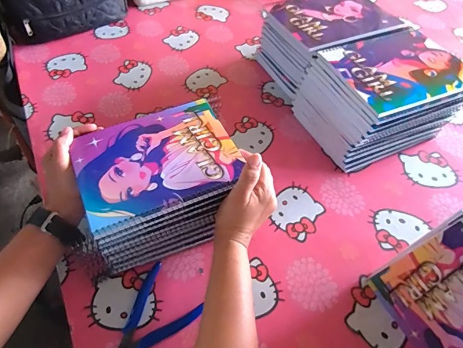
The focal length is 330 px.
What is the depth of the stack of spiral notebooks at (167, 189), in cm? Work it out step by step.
Edges: (85, 215), (244, 163)
Actual size ~ 22.5 cm
Apparent size = sqrt((244 - 85)**2 + (215 - 163)**2) = 167 px
Depth = focal length * actual size / apparent size = 330 * 22.5 / 167 = 44.5 cm
